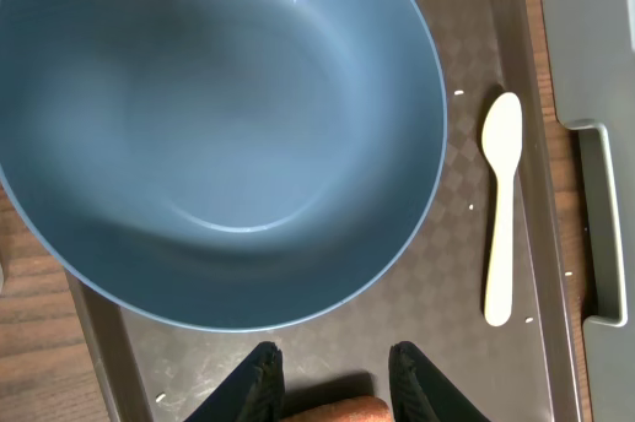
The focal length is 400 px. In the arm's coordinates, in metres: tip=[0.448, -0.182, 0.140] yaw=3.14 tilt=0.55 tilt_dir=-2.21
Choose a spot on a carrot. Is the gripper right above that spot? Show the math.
Carrot: pixel (355, 418)
Spot straight below the gripper: (252, 282)
Error right in the picture ≈ 0.061 m
Error up in the picture ≈ -0.084 m
Picture right, in the arm's axes = (cos(yaw), sin(yaw)) = (cos(3.14), sin(3.14)) = (-1.000, 0.002)
Picture up, in the arm's axes = (-sin(yaw), cos(yaw)) = (-0.002, -1.000)
Move = error right * picture right + error up * picture up = 0.061 * (-1.000, 0.002) + (-0.084) * (-0.002, -1.000) = (-0.061, 0.084) m
New position = tip + move = (0.448, -0.182) + (-0.061, 0.084) = (0.387, -0.098) m
Distance to move = sqrt((-0.061)^2 + 0.084^2) = 0.104 m
Lined up (within 0.02 m)? 0.104 >= 0.02, so no
